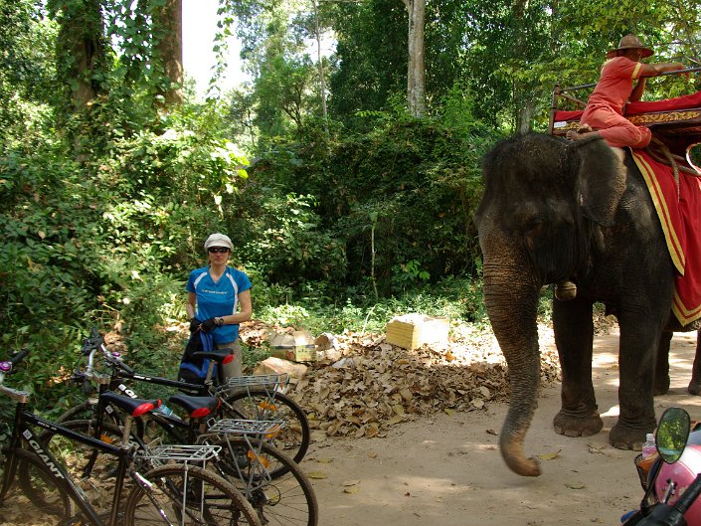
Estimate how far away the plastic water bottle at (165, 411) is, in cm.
416.8
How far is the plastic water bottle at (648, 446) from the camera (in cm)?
301.2
